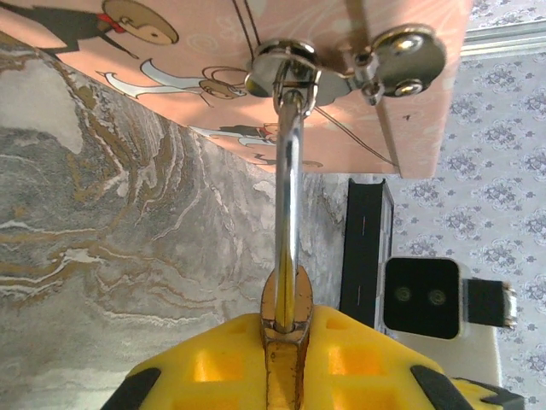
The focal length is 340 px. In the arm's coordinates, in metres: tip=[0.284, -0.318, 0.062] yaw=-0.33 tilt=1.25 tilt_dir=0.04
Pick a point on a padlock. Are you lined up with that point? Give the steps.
Padlock: at (286, 303)
Going straight down, the gripper lands at: (149, 308)
Offset right in the image ~ -0.019 m, ignoring height (the point only appears right of the landing spot because of the viewpoint)
Offset up in the image ~ 0.017 m
Image right, in the arm's axes = (cos(yaw), sin(yaw)) = (cos(-0.33), sin(-0.33)) = (0.946, -0.324)
Image up, in the arm's axes = (-sin(yaw), cos(yaw)) = (0.324, 0.946)
Move = offset right * image right + offset up * image up = -0.019 * (0.946, -0.324) + 0.017 * (0.324, 0.946) = (-0.012, 0.022) m
Target = tip + move = (0.284, -0.318) + (-0.012, 0.022) = (0.272, -0.296) m
Length of the move = sqrt((-0.012)**2 + 0.022**2) = 0.025 m
Lined up (within 0.02 m)? 0.025 >= 0.02, so no
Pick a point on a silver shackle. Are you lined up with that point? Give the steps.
Silver shackle: at (287, 188)
Going straight down, the gripper lands at: (149, 308)
Offset right in the image ~ -0.028 m, ignoring height (the point only appears right of the landing spot because of the viewpoint)
Offset up in the image ~ 0.041 m
Image right, in the arm's axes = (cos(yaw), sin(yaw)) = (cos(-0.33), sin(-0.33)) = (0.946, -0.324)
Image up, in the arm's axes = (-sin(yaw), cos(yaw)) = (0.324, 0.946)
Move = offset right * image right + offset up * image up = -0.028 * (0.946, -0.324) + 0.041 * (0.324, 0.946) = (-0.013, 0.048) m
Target = tip + move = (0.284, -0.318) + (-0.013, 0.048) = (0.271, -0.270) m
Length of the move = sqrt((-0.013)**2 + 0.048**2) = 0.050 m
Lined up (within 0.02 m)? 0.050 >= 0.02, so no
